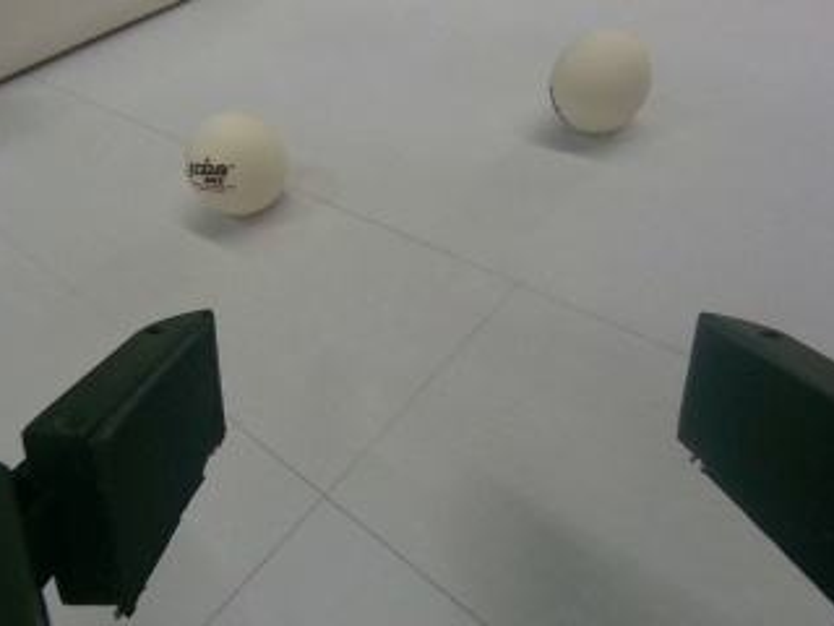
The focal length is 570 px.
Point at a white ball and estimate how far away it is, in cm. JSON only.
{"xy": [235, 157], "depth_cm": 20.8}
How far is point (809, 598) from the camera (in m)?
0.116
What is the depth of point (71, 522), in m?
0.063
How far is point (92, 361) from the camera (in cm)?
18.9
